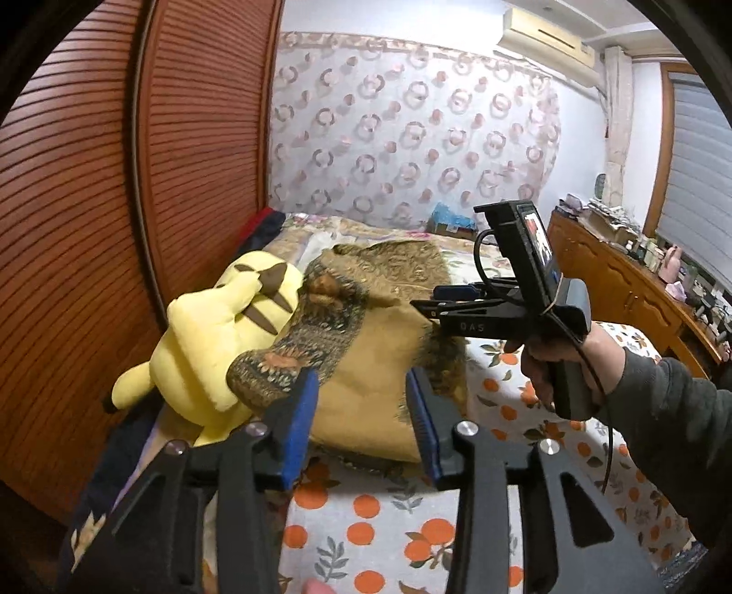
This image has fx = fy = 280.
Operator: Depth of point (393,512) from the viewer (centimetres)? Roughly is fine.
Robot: It's 17 cm away.
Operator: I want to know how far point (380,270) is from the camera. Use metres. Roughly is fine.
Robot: That's 0.36 m.
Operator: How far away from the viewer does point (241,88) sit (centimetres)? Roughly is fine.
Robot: Its depth is about 71 cm.
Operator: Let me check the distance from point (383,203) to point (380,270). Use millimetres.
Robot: My estimate is 1832 mm.
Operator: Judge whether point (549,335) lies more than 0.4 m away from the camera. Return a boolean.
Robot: False
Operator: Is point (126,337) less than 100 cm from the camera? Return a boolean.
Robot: True
